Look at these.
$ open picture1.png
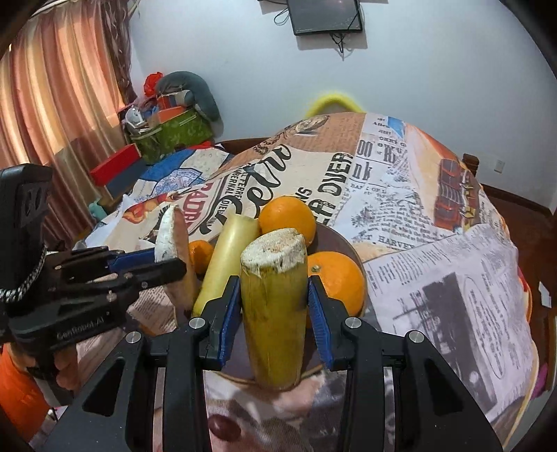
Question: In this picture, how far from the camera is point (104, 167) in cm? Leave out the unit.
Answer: 78.7

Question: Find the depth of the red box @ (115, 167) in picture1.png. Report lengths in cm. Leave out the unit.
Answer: 83.8

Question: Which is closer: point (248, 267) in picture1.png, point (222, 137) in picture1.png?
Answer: point (248, 267) in picture1.png

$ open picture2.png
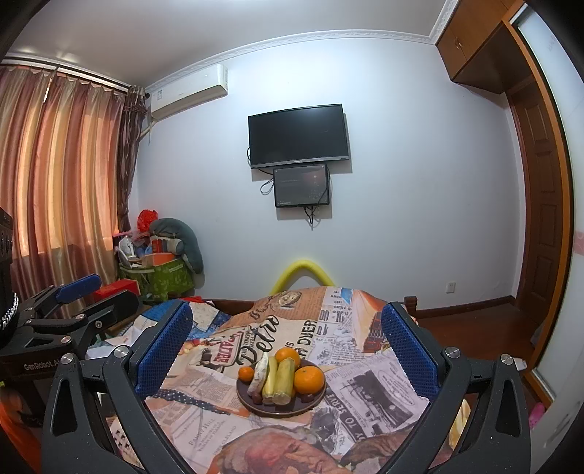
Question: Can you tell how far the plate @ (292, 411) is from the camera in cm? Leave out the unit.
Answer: 34.1

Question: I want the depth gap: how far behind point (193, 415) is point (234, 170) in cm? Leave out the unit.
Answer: 141.9

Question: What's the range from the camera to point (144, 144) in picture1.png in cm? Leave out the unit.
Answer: 136.2

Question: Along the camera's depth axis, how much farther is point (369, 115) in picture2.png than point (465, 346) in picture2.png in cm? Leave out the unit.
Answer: 35.1

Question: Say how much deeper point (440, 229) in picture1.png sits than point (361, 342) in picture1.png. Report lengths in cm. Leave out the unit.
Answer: 16.6

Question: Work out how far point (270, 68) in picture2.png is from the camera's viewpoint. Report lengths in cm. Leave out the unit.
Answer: 151.5

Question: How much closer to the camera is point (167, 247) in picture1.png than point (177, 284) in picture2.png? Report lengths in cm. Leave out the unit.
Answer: 154.2

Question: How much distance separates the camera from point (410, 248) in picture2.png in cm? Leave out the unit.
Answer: 153.4

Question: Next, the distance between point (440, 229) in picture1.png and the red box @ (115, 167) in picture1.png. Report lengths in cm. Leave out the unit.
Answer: 122.9

